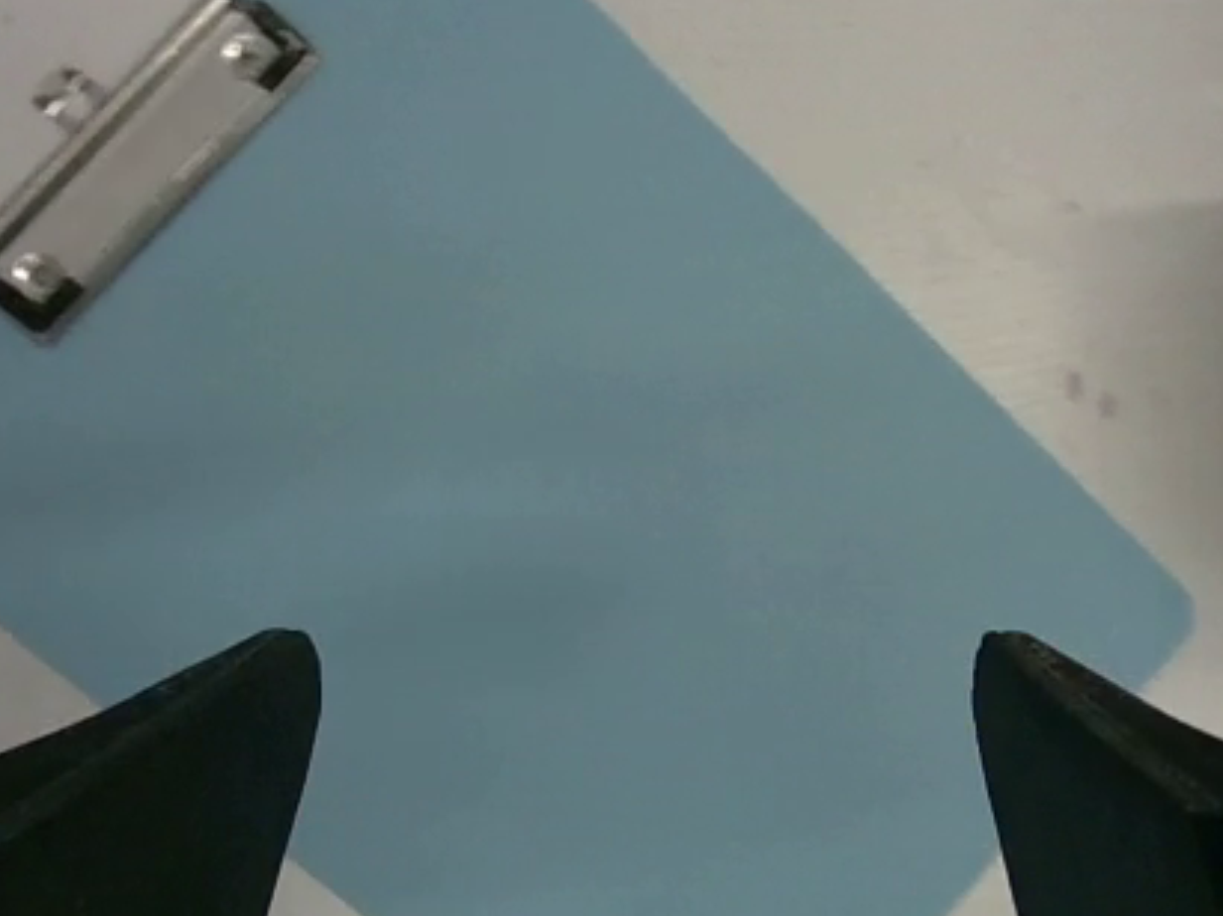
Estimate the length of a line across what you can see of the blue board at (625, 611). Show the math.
Physical size: about 27.2 cm
Edges: (181, 212), (951, 904)
Apparent size = sqrt((951 - 181)^2 + (904 - 212)^2) = 1035 px
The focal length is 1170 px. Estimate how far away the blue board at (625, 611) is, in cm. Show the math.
Depth = focal length * physical size / apparent size = 1170 * 27.2 / 1035 = 30.7 cm
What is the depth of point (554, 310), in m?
0.295
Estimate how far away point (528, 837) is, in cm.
30.5
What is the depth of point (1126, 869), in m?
0.098
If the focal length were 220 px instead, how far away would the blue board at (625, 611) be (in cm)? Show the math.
Depth = focal length * physical size / apparent size = 220 * 27.2 / 1035 = 5.8 cm
